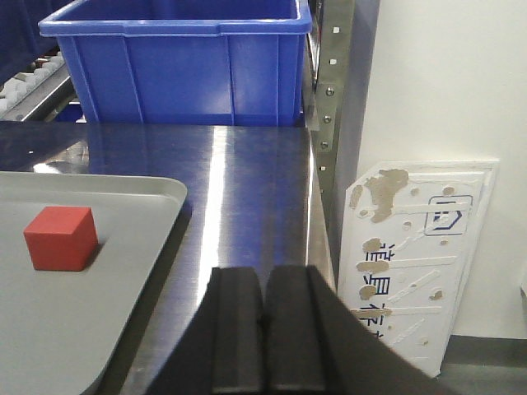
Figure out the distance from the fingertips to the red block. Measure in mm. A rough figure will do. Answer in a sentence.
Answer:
Measured from the fingertips, the red block is 235 mm away.
